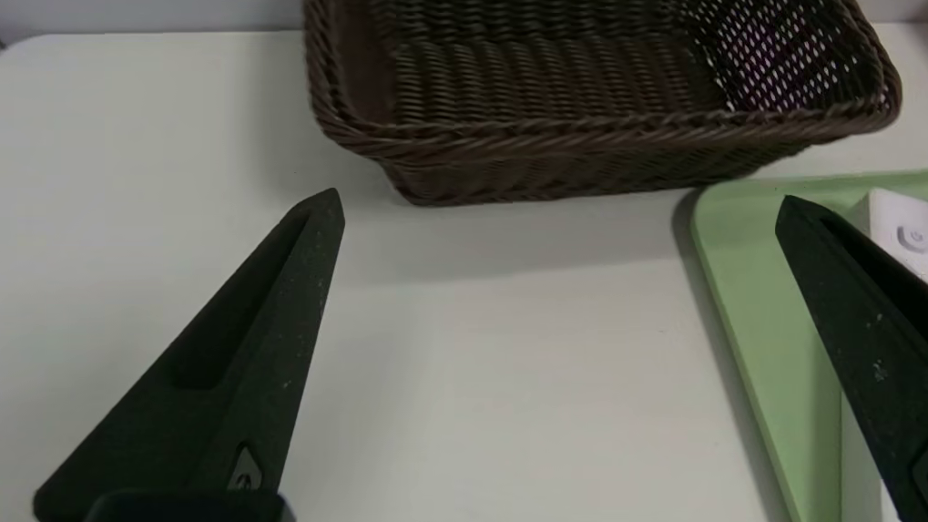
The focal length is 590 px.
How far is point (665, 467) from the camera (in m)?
0.285
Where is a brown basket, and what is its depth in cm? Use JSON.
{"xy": [585, 60], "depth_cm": 41.9}
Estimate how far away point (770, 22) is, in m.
0.378
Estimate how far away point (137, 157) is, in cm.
35.5
